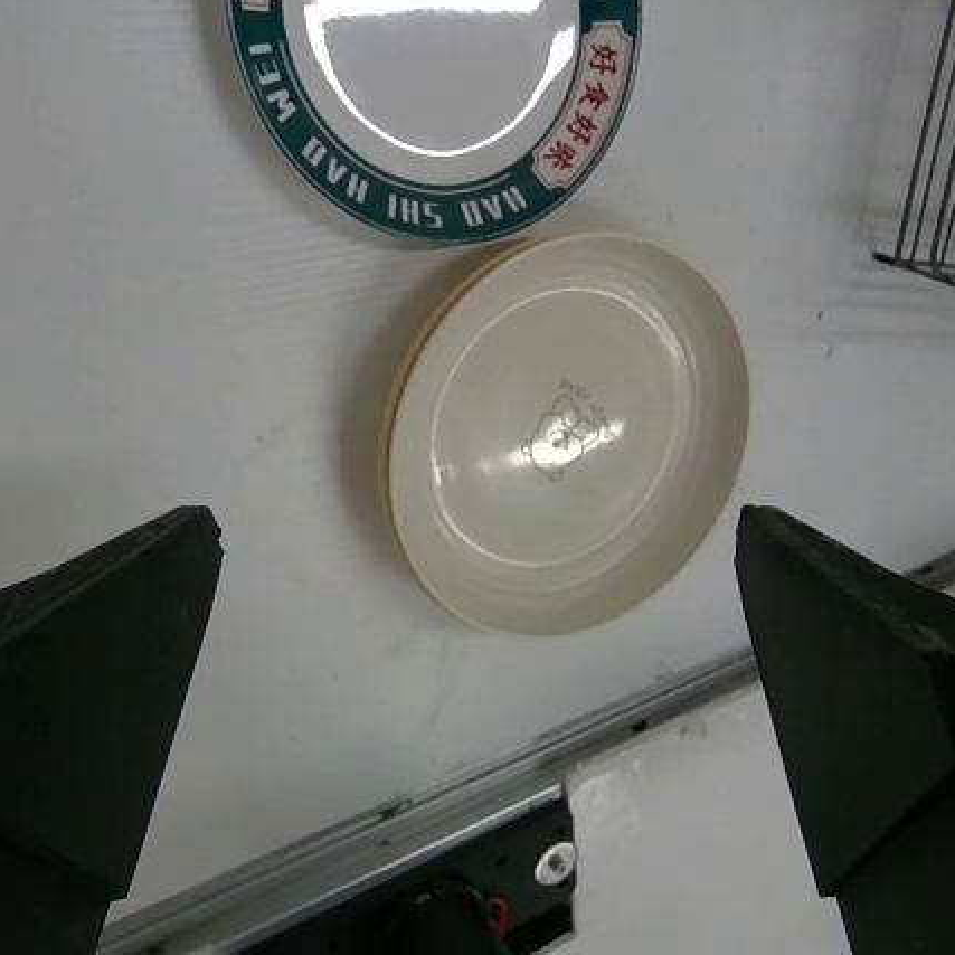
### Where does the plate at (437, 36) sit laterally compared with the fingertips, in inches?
0.8 in to the left.

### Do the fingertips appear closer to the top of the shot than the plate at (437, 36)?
No.

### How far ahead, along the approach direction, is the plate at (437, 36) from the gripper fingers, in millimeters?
260 mm.

